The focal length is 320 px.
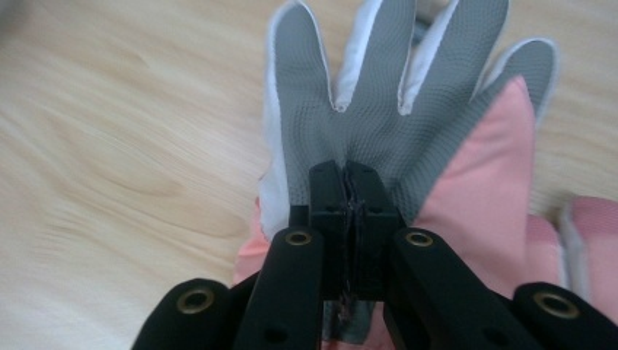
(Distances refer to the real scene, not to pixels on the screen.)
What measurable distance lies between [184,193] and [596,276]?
0.170 meters

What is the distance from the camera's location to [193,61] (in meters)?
0.200

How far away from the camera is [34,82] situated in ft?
0.655

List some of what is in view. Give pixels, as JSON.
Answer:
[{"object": "glove", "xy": [394, 124]}]

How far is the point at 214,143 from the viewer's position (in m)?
0.177

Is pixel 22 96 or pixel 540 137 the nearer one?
pixel 540 137

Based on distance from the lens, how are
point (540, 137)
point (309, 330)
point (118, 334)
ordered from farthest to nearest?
point (540, 137) → point (118, 334) → point (309, 330)

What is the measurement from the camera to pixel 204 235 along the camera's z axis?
0.157 metres

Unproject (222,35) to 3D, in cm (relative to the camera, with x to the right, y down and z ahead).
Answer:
(-5.7, -9.1, 20.8)

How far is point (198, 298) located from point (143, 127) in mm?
155

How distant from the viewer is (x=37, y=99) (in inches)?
7.64

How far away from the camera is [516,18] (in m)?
0.201

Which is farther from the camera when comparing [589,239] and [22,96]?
[22,96]

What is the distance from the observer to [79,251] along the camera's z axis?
0.156 m

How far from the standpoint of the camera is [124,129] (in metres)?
0.183

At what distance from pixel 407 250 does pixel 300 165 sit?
0.062 m

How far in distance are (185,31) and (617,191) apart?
263 mm

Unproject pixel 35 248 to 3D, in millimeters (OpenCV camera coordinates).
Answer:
(-137, 37, 158)
